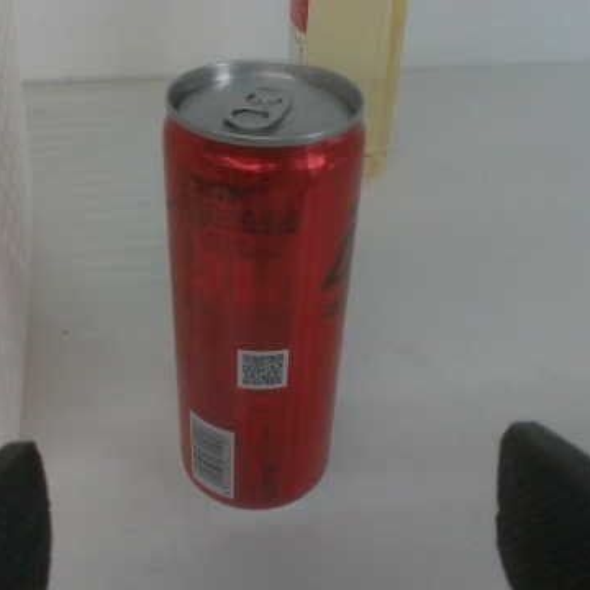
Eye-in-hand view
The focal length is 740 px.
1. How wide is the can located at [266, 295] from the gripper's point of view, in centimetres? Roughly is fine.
roughly 5 centimetres
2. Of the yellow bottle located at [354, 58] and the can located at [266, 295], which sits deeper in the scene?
the yellow bottle
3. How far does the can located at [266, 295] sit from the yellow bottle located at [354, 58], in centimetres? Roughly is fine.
roughly 26 centimetres
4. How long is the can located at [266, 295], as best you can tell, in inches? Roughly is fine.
roughly 6 inches
